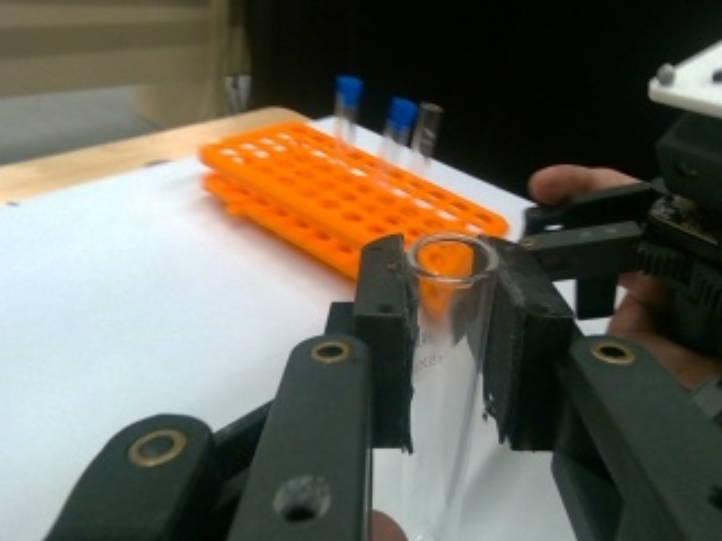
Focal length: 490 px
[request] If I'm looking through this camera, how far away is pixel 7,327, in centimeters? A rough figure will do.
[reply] Estimated at 29 cm.
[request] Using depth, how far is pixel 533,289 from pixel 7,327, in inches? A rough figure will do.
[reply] About 12 in.
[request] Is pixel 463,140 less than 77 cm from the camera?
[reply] Nope
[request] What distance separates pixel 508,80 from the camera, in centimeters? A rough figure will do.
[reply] Around 107 cm.
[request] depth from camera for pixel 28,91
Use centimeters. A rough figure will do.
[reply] That's 141 cm.
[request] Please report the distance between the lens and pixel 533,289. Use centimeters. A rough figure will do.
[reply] 9 cm, roughly.
